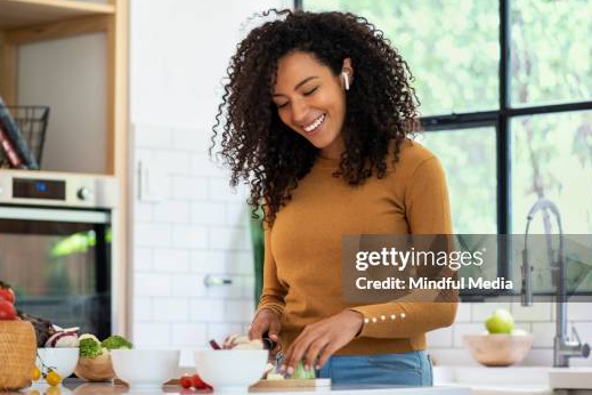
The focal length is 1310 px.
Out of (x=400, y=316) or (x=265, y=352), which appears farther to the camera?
(x=400, y=316)

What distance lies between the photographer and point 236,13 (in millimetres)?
5423

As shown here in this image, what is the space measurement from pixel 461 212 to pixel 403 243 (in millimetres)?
2476

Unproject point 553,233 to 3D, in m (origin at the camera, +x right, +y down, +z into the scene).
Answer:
(0.95, 0.13, 4.83)

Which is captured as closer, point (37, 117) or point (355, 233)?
point (355, 233)

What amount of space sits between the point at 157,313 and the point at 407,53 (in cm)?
149

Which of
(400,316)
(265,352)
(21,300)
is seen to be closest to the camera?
(265,352)

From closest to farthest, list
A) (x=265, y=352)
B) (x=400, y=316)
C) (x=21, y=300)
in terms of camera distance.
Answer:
(x=265, y=352) → (x=400, y=316) → (x=21, y=300)

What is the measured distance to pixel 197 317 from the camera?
5.15 meters

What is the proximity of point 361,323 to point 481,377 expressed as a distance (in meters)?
2.38

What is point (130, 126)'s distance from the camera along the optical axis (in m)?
4.99

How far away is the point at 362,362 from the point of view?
8.48 feet

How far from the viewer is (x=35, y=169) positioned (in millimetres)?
4820

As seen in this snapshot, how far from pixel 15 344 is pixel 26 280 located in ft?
8.51

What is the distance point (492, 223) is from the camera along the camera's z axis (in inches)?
200

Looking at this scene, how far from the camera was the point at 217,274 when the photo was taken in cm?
524

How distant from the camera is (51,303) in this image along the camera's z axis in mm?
4710

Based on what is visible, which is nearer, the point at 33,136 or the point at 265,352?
the point at 265,352

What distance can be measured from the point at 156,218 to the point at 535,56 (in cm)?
158

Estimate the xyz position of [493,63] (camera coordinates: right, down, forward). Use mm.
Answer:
(771, -524, 5136)

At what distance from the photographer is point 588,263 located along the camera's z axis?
4785 mm

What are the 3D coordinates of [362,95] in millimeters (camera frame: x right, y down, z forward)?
(138, -213, 2745)

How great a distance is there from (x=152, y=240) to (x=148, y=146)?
1.18ft
